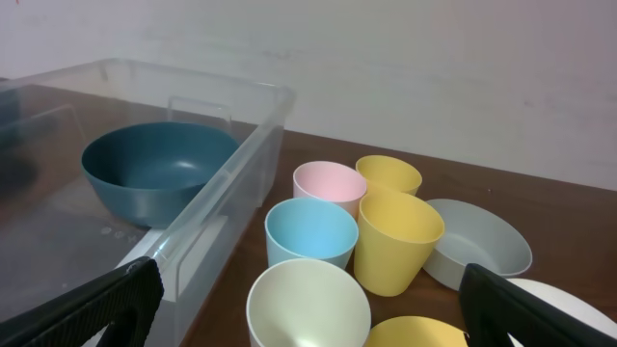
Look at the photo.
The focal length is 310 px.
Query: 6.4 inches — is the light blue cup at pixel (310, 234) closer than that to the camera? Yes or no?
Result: no
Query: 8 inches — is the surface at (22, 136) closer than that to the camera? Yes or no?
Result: no
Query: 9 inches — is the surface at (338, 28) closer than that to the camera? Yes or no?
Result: no
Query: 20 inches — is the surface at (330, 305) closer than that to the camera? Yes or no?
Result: yes
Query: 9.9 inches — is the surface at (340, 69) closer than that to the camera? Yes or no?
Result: no
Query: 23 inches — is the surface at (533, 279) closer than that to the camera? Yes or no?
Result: yes
